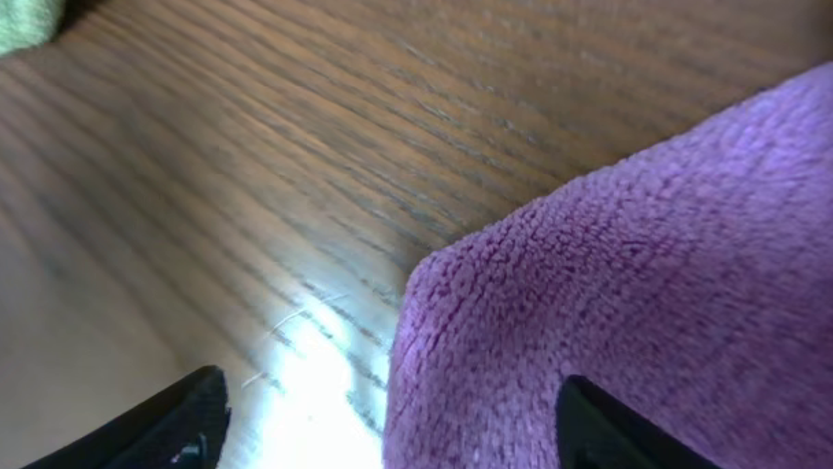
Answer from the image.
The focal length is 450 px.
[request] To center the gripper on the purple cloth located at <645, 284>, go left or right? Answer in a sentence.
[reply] For alignment with the purple cloth located at <645, 284>, the direction of travel is right.
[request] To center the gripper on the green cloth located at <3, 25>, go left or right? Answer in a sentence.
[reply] For alignment with the green cloth located at <3, 25>, the direction of travel is left.
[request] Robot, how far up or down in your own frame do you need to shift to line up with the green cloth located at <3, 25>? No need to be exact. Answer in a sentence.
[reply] From the hand camera's perspective, the green cloth located at <3, 25> is offset from the gripper centerline by 0.08 meters up.
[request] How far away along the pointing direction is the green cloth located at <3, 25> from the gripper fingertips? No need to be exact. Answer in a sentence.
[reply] The approach-axis offset between the TCP and the green cloth located at <3, 25> is 0.12 meters.
